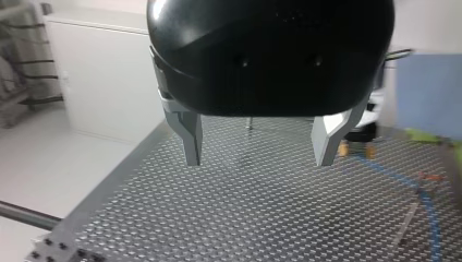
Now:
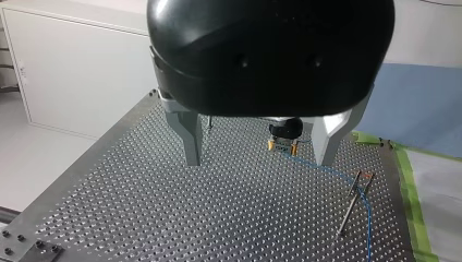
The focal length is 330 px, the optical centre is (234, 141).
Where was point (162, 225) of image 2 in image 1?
[204, 232]
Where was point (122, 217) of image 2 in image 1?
[162, 224]
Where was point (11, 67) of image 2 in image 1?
[56, 77]
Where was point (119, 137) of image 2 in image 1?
[158, 141]
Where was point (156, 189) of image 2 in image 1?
[196, 194]
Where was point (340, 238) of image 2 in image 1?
[400, 248]
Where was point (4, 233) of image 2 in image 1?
[47, 240]
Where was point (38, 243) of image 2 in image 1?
[79, 252]
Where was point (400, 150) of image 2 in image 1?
[460, 148]
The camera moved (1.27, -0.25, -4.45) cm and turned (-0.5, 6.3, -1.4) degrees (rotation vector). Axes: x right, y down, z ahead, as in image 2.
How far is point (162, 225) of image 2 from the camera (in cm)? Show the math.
Same point in image 1: (204, 232)
Lens distortion: small
Without the rotation = (204, 232) rotated by (0.5, -6.3, 1.4) degrees = (165, 229)
Shift in y = 229 - 225 = 4 px, too small to triangulate
Depth ≈ 67.1 cm
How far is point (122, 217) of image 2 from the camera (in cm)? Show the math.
Same point in image 1: (162, 224)
Lens distortion: small
Without the rotation = (162, 224) rotated by (0.5, -6.3, 1.4) degrees = (121, 221)
Shift in y = 221 - 217 = 4 px, too small to triangulate
Depth ≈ 67.4 cm
